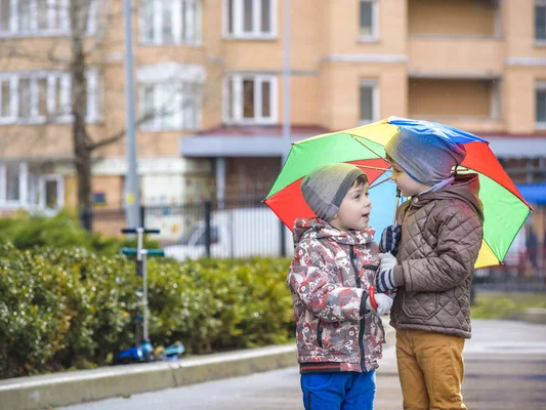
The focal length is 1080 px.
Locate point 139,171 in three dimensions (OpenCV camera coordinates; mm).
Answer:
(-4738, -1184, 38561)

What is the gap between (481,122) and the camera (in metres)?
40.8

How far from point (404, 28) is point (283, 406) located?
32760 millimetres

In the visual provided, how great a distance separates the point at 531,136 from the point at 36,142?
18882mm

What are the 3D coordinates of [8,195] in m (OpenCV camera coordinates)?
(-9.93, -0.37, 40.68)

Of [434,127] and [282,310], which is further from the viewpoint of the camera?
[282,310]

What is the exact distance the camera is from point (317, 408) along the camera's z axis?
4.93 m

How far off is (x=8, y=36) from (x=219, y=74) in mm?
8976

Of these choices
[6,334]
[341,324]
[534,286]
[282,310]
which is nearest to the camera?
[341,324]

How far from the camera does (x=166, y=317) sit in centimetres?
985

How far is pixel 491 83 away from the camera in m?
41.8

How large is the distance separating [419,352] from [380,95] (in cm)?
3506

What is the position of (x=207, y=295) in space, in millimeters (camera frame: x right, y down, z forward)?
(-621, 859, 10277)

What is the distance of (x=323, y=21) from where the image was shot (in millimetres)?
40421

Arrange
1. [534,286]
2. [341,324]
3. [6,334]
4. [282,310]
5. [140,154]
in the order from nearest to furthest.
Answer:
[341,324], [6,334], [282,310], [534,286], [140,154]

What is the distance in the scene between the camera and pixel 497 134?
4028 centimetres

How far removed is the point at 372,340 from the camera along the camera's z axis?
493 cm

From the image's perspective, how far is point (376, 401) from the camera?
835cm

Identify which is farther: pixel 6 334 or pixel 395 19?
pixel 395 19

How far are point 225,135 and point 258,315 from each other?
2744 cm

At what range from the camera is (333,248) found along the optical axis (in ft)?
16.0

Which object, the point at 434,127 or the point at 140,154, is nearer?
the point at 434,127

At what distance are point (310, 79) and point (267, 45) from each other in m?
2.05
